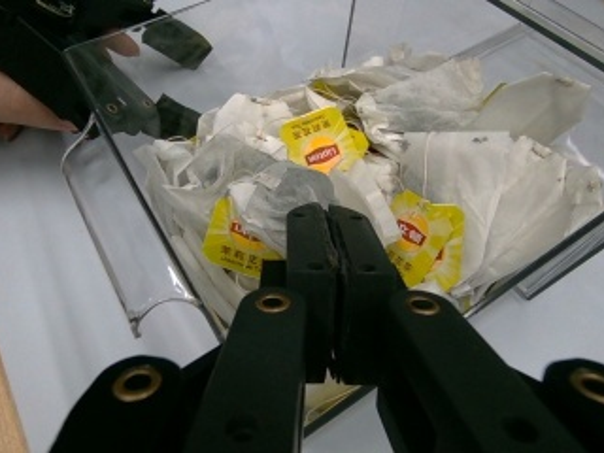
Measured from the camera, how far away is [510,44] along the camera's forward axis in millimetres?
314

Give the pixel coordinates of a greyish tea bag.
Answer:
(293, 185)

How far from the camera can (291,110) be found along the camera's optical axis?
18.8 cm

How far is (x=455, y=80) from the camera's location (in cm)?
18.2

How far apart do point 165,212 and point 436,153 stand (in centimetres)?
10.5

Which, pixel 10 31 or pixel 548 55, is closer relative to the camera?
pixel 10 31

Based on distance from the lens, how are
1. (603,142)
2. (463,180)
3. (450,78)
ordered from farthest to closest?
(603,142) > (450,78) > (463,180)

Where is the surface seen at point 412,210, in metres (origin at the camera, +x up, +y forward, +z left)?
(0.006, 0.163, -0.043)

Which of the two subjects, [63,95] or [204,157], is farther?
[63,95]

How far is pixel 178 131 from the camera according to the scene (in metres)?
0.21

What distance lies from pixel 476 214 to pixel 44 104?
0.20 metres

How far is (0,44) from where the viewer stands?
174 mm

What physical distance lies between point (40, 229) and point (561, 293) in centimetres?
27.2

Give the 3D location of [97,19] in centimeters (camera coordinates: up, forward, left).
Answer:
(10.7, 20.8, 10.6)

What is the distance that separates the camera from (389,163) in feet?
0.58

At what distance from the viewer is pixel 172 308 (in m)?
0.19

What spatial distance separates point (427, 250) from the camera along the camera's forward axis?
6.25 inches

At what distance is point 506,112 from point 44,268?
8.75 inches
